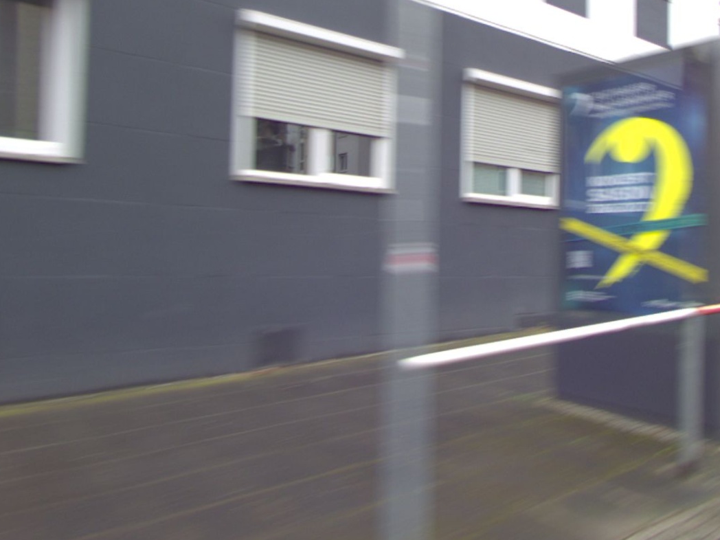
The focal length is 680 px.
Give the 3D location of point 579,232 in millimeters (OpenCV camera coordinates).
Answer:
(1712, -276, 5178)

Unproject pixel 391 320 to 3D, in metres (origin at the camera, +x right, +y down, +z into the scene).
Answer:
(0.35, 0.52, 7.43)

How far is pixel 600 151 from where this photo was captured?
16.4ft

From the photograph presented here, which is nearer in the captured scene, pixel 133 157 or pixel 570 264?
pixel 570 264

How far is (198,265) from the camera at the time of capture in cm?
628

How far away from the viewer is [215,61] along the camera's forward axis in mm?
6302

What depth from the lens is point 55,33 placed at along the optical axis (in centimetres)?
572

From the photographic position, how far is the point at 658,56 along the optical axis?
4.57 metres

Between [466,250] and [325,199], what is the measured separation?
1974 mm

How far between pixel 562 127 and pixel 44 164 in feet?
13.4

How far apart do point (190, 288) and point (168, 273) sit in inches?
9.5

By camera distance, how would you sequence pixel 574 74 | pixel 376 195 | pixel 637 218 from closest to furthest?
pixel 637 218 → pixel 574 74 → pixel 376 195

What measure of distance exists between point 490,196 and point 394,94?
1753 mm

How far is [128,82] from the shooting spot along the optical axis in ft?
19.2

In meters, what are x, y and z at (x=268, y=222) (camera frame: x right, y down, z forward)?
(-0.86, -0.44, 6.63)

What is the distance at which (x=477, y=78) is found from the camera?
807 centimetres

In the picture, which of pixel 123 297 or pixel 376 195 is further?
pixel 376 195

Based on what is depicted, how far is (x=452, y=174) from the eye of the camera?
7.83m

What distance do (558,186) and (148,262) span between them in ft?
11.4

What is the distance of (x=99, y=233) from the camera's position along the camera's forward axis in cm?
581

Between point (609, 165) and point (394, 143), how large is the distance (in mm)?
2925

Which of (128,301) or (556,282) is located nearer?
(556,282)

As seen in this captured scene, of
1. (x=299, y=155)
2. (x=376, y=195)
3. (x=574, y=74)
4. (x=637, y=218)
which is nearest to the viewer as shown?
(x=637, y=218)
